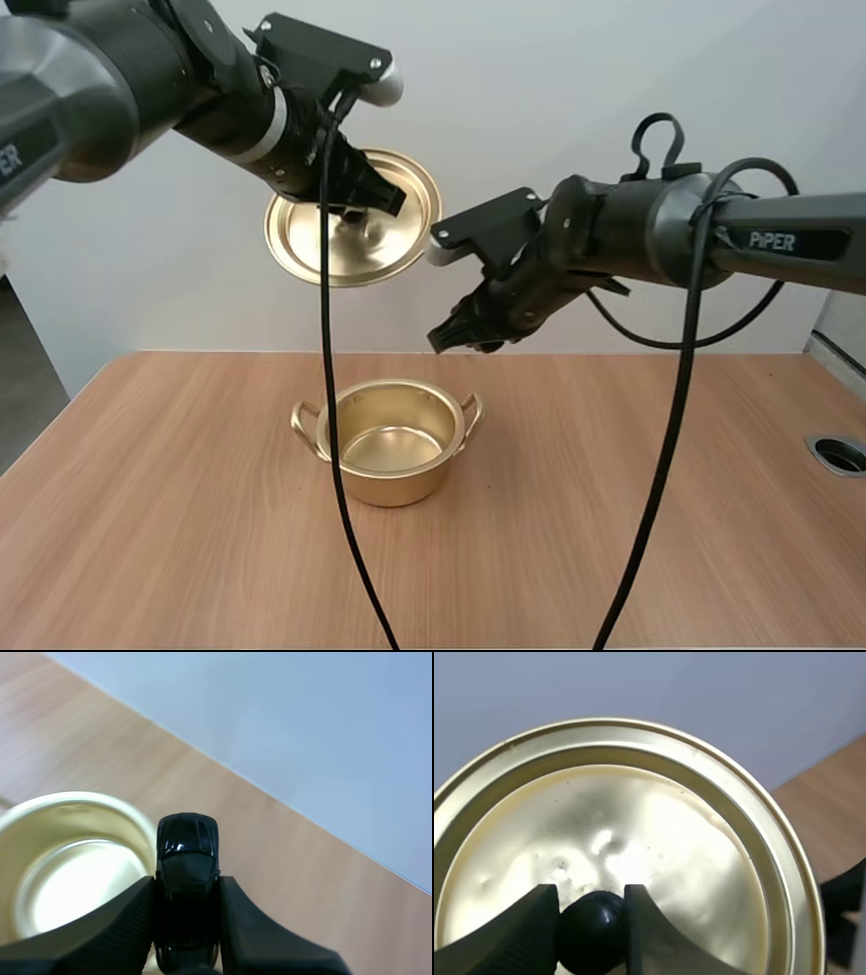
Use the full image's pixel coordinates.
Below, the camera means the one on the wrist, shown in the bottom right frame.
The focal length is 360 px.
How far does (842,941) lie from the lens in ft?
0.691

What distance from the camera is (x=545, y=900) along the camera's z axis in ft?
0.362

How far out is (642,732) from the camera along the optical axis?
0.148 meters

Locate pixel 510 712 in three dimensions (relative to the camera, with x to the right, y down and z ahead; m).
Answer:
(-0.107, -0.078, 0.268)

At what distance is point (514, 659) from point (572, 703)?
0.059m

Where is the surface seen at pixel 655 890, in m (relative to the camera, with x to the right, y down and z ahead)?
(0.002, 0.031, 0.148)

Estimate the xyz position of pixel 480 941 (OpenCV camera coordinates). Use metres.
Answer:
(-0.039, 0.029, 0.079)

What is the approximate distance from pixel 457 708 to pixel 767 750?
0.376 metres

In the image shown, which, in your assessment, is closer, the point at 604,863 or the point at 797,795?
the point at 604,863

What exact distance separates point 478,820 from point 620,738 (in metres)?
0.069

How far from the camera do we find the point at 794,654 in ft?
1.290

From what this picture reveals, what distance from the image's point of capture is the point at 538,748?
0.478 feet

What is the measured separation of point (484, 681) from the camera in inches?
9.60

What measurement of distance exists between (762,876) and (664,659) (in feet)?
0.763

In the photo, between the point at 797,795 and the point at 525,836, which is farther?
the point at 797,795

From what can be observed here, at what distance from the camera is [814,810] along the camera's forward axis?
521mm

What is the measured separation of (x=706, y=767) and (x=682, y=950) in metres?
0.087

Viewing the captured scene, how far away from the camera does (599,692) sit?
29.8cm

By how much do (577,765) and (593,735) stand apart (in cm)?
1.5

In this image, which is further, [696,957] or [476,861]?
[476,861]

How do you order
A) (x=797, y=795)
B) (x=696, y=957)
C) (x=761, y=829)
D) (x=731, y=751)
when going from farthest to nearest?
(x=797, y=795), (x=731, y=751), (x=761, y=829), (x=696, y=957)

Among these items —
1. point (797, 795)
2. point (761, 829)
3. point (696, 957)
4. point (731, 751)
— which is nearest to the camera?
point (696, 957)

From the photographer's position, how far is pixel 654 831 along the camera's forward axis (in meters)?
0.152
